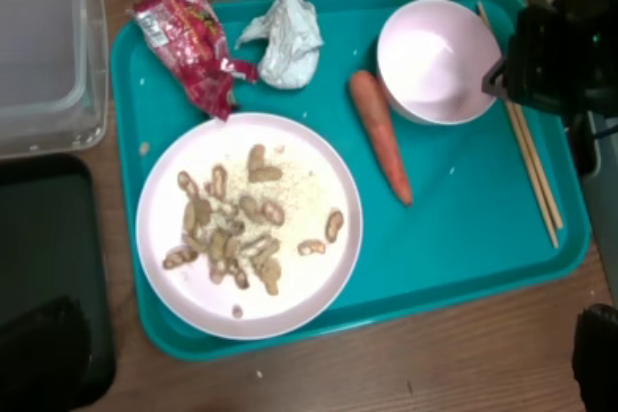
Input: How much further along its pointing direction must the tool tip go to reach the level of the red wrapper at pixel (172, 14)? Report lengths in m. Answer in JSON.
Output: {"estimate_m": 0.370}
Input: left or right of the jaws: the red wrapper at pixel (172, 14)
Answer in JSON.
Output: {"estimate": "left"}
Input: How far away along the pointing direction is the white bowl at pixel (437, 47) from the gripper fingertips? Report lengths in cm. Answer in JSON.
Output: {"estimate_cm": 41.4}
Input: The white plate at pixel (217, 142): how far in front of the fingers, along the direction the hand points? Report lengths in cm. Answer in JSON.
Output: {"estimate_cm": 32.8}
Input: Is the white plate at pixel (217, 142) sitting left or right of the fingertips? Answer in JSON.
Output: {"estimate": "left"}
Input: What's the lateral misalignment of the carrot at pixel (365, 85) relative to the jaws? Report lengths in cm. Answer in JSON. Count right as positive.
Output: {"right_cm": 2.8}
